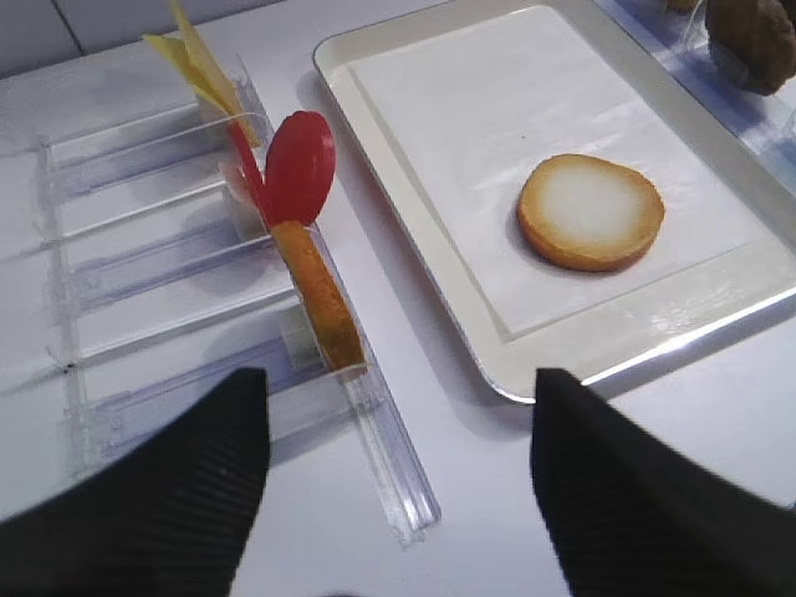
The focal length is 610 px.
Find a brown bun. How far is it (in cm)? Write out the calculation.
Position in the image: (590, 212)
Endpoints: (521, 193), (656, 236)
Span in pixels = sqrt((656 - 521)^2 + (236 - 193)^2) = 142 px
True span ≈ 9.4 cm
Distance = focal length * true span / span in pixels = 610 * 9.4 / 142 = 40.4 cm
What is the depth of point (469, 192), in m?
0.457
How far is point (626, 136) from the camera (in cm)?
48.1
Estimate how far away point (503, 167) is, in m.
0.469
